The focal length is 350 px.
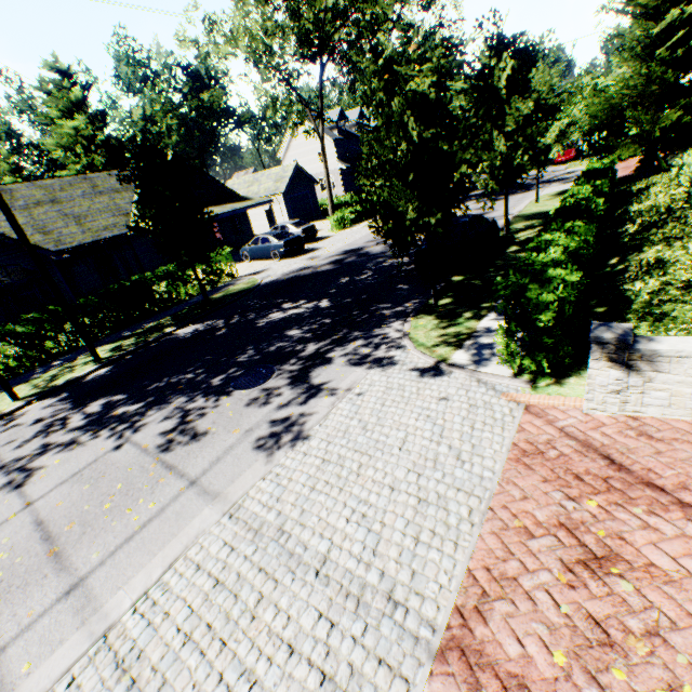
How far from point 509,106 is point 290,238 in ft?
41.5

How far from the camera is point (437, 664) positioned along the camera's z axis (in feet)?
10.3

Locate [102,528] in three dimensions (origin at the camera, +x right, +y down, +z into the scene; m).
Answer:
(-3.80, 2.84, 5.39)

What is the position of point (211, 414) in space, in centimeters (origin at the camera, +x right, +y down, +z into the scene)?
(-296, 151, 760)

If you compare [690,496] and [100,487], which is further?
[100,487]

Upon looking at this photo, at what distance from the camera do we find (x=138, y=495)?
586 centimetres

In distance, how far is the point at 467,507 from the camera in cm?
442

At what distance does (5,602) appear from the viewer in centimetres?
459

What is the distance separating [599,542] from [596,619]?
778 mm

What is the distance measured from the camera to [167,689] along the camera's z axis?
3.34 meters

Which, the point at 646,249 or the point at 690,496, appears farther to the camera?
the point at 646,249

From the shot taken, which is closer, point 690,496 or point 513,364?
point 690,496

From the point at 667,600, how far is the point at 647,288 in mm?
6566

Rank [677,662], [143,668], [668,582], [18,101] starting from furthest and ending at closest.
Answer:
1. [18,101]
2. [143,668]
3. [668,582]
4. [677,662]

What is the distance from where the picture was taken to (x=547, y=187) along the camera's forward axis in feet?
79.8

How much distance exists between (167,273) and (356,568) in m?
16.0

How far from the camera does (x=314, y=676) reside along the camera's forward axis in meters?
3.23

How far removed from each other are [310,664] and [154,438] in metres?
5.53

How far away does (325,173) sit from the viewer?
87.6 feet

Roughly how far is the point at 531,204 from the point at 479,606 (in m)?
21.7

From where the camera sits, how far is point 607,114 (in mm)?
17953

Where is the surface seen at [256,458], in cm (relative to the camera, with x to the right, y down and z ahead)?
(-155, 197, 602)

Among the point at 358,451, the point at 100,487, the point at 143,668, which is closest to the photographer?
the point at 143,668
